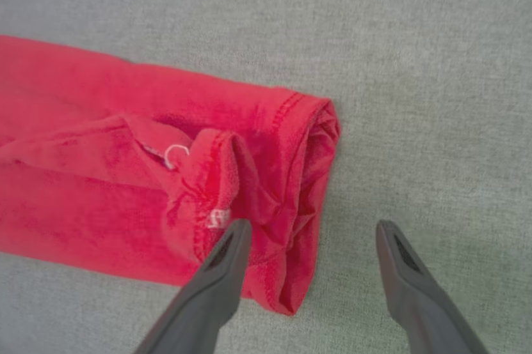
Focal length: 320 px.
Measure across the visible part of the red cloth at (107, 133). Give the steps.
Actual span ≈ 12.6 cm
Edges: (80, 267), (123, 60)
Span in pixels = sqrt((123 - 80)^2 + (267 - 60)^2) = 211 px
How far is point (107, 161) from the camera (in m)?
0.16
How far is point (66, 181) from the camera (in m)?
0.19
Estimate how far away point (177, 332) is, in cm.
6.6
